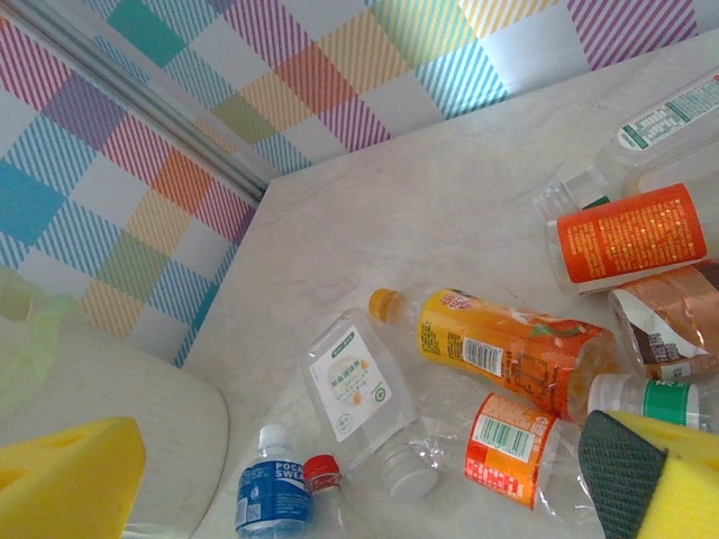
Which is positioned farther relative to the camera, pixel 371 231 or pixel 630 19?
pixel 371 231

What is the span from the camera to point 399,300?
37.9cm

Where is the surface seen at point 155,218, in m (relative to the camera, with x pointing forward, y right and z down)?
(0.737, -0.333, -0.088)

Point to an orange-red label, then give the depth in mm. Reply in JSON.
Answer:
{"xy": [511, 444], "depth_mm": 251}

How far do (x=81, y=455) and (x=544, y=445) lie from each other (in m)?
0.236

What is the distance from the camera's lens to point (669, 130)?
290mm

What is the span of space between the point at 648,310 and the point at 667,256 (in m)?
0.050

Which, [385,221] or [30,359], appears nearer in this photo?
[30,359]

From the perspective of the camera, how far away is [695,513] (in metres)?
0.063

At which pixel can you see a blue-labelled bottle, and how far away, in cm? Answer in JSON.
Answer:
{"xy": [273, 494], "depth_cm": 35.7}

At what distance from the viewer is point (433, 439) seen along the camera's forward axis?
0.911ft

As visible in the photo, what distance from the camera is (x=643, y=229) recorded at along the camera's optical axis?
0.884ft

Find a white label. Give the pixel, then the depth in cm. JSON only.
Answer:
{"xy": [360, 387], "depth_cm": 36.1}

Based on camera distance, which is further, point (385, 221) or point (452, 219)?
point (385, 221)

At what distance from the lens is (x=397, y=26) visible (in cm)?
48.1

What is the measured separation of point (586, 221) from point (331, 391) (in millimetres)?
236

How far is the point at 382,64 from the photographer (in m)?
0.529

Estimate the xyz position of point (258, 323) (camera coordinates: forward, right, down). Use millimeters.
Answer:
(603, -130, 72)

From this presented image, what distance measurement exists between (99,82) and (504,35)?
600mm

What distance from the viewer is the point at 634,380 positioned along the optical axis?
0.807 ft

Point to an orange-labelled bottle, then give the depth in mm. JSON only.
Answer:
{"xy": [511, 343], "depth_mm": 284}
